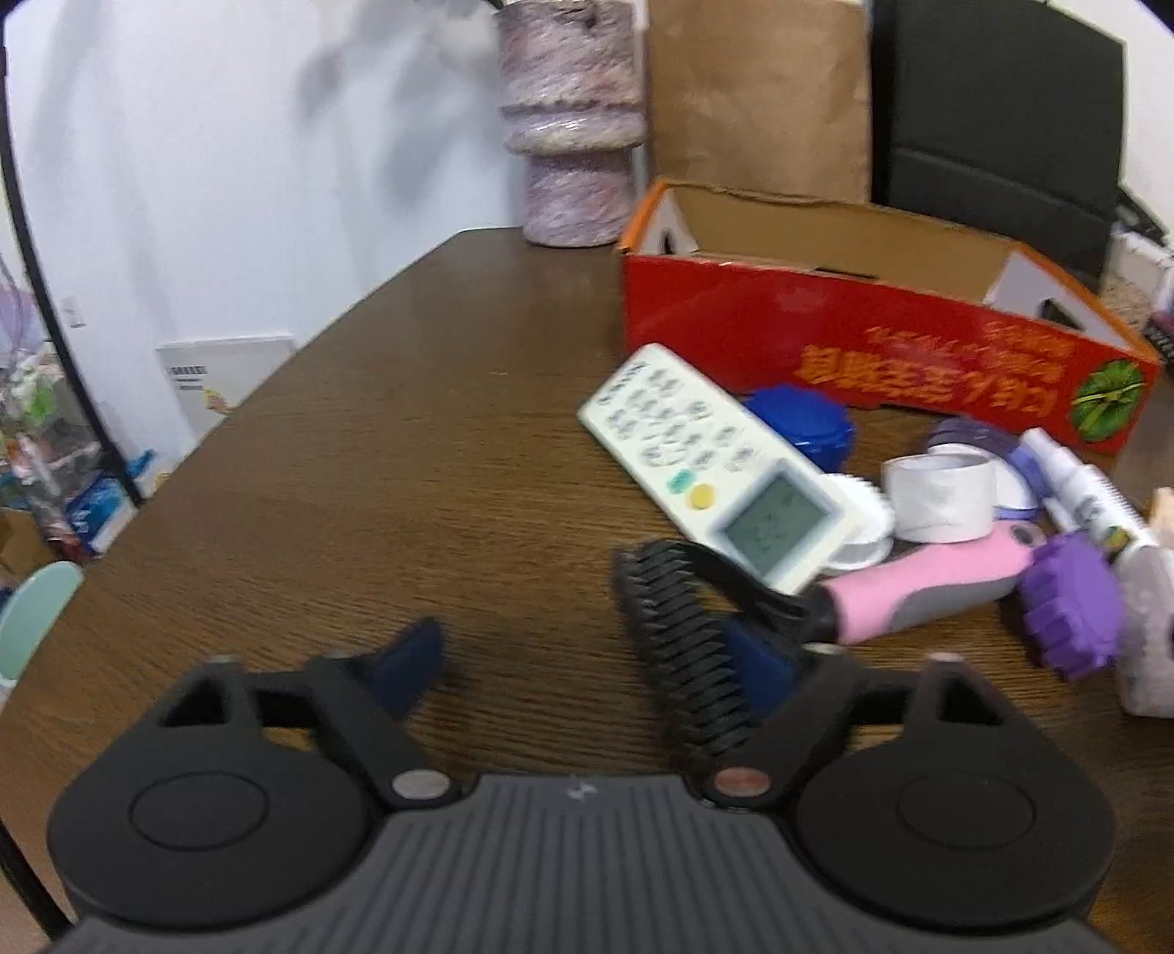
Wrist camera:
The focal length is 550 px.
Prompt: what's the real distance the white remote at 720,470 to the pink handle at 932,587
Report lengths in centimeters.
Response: Roughly 8.7 cm.

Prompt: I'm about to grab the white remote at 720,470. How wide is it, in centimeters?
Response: Close to 5.0 cm.

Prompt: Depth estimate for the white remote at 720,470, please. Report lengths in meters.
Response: Approximately 0.194 m.

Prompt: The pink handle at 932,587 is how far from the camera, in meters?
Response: 0.147 m, roughly.

